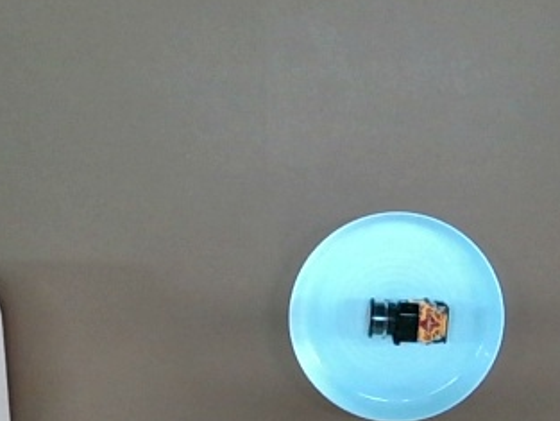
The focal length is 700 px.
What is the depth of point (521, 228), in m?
0.60
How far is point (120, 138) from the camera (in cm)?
59.8
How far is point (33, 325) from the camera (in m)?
0.63
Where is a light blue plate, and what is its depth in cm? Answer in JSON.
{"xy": [390, 255], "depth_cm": 60.4}
